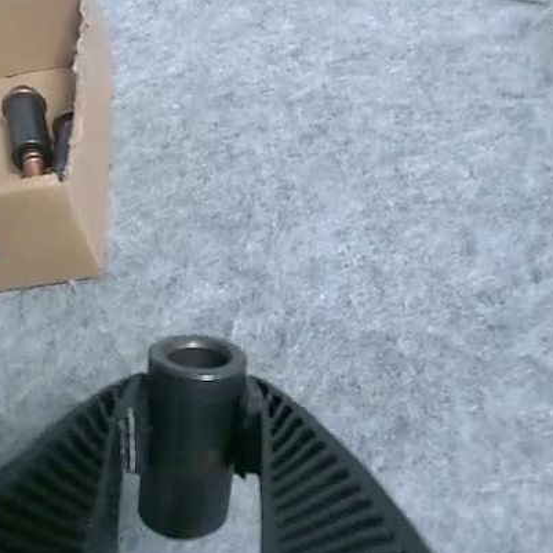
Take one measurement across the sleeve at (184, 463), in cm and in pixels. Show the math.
Actual size ~ 4.2 cm
Edges: (174, 538), (203, 336)
Size in the image = sqrt((203 - 174)**2 + (538 - 336)**2) = 204 px
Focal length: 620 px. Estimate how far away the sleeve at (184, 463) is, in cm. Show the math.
Distance = focal length * actual size / size in the image = 620 * 4.2 / 204 = 12.8 cm
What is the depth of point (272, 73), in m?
0.306
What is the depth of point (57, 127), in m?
0.277
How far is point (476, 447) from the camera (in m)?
0.182
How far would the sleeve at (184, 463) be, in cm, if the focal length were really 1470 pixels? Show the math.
Distance = focal length * actual size / size in the image = 1470 * 4.2 / 204 = 30.3 cm
